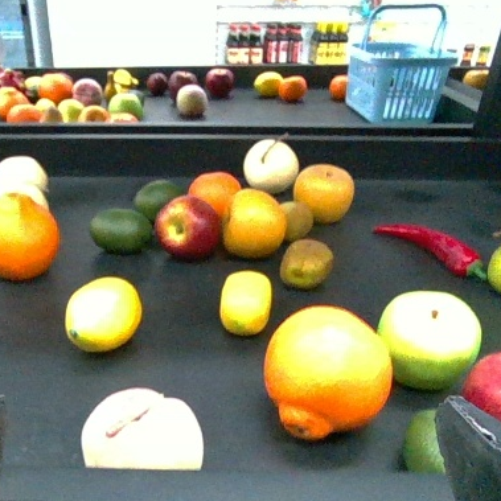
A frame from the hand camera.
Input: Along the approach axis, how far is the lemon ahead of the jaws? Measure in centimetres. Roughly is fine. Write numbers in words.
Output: Thirty-four centimetres
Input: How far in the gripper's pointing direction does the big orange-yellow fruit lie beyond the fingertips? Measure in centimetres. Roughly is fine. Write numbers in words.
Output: Twenty-three centimetres
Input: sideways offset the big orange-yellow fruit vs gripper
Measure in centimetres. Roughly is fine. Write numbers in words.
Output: Right: ten centimetres
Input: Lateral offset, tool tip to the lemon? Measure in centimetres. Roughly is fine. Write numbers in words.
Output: Left: eight centimetres
